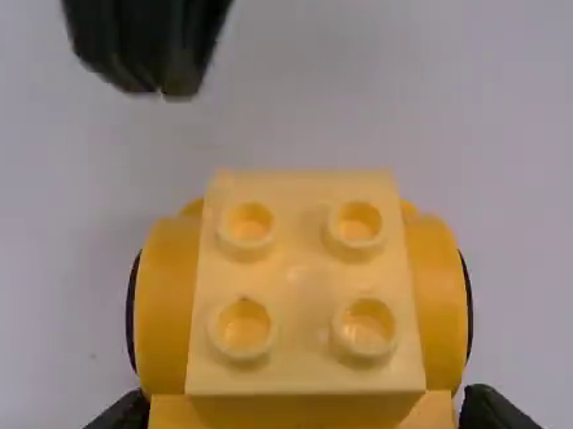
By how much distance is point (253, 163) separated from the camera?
0.442 feet

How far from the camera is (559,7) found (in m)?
0.17

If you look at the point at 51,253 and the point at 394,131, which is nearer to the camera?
the point at 51,253

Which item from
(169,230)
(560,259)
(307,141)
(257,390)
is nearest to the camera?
(257,390)

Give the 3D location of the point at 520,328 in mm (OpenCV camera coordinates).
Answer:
(52, 25, 109)

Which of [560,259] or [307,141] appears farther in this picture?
[307,141]

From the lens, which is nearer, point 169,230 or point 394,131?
point 169,230

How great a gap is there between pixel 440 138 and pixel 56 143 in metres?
0.10

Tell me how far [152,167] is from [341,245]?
0.07 metres

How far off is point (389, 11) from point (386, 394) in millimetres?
140

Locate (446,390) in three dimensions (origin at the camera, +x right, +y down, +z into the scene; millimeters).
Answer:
(27, 30, 83)

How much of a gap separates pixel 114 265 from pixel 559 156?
120 millimetres

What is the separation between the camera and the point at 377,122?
143mm

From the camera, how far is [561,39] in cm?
16.4

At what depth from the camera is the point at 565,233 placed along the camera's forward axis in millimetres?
123

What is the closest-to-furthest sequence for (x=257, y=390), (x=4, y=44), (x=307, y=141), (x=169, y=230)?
(x=257, y=390) < (x=169, y=230) < (x=307, y=141) < (x=4, y=44)

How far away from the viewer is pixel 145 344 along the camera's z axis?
0.271 feet

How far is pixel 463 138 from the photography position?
5.51 inches

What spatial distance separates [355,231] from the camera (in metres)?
0.08

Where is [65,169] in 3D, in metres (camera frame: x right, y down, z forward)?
(-0.057, -0.012, 0.134)

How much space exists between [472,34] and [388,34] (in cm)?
2.8

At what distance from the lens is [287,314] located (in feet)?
0.23
